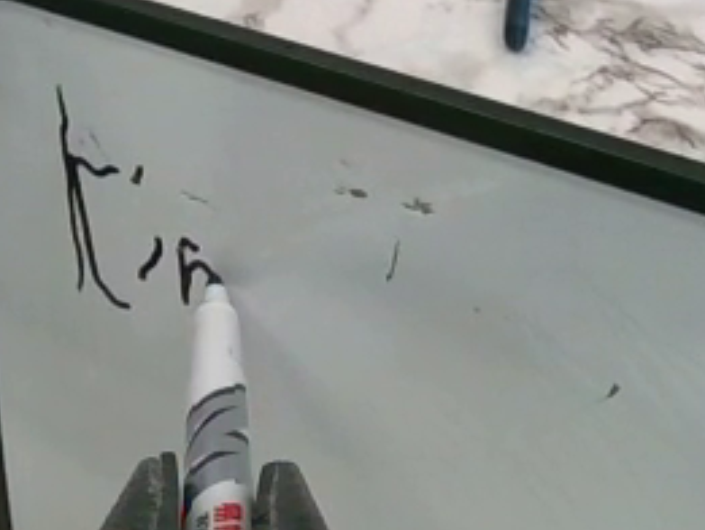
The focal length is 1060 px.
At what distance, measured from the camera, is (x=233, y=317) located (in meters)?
0.18

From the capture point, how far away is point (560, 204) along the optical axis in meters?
0.16

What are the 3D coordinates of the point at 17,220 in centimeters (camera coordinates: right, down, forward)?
(-6.8, -0.9, 21.3)

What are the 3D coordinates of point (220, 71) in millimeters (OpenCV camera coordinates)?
(-22, -31, 176)

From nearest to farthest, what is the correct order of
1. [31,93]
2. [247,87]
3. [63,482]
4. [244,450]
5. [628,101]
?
1. [244,450]
2. [247,87]
3. [31,93]
4. [63,482]
5. [628,101]

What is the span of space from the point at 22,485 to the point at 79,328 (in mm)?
64

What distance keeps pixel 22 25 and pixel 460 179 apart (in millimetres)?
84

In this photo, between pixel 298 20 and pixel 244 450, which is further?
pixel 298 20

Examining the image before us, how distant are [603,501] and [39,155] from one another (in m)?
0.12

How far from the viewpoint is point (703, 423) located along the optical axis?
16.9 cm

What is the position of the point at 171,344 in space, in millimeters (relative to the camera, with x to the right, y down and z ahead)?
(-37, 16, 212)

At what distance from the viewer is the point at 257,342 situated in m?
0.20

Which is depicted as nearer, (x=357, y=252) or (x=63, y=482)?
(x=357, y=252)

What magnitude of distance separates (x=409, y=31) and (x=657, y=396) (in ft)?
1.12

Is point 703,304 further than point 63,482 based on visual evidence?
No

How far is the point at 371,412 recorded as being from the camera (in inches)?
7.76

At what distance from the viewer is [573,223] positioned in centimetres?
16.2

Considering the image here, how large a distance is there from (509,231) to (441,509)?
0.206 ft

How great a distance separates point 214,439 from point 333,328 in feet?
0.15

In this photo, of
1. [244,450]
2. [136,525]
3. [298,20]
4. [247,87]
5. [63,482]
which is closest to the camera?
[136,525]

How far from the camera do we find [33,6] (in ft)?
0.61

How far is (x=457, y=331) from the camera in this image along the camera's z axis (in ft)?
0.59

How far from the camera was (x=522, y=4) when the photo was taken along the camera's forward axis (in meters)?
0.47
